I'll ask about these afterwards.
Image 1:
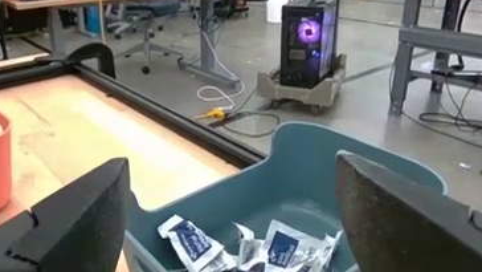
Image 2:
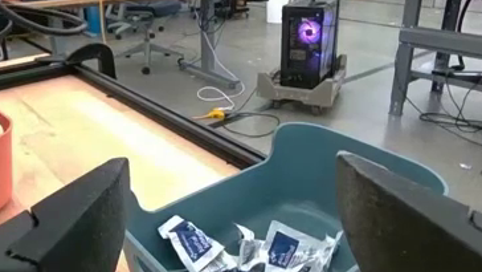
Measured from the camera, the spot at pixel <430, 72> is 292 centimeters away.
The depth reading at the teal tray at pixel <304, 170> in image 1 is 39 centimeters.
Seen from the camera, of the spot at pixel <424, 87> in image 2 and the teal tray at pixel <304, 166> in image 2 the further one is the spot at pixel <424, 87> in image 2.
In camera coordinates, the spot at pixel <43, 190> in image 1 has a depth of 42 centimeters.
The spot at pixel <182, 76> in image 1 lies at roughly 350 centimeters from the camera.
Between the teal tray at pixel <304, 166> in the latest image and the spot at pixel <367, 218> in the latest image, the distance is 30 centimeters.
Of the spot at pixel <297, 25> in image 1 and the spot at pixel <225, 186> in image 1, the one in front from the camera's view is the spot at pixel <225, 186> in image 1.
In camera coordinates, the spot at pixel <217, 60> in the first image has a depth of 369 centimeters.
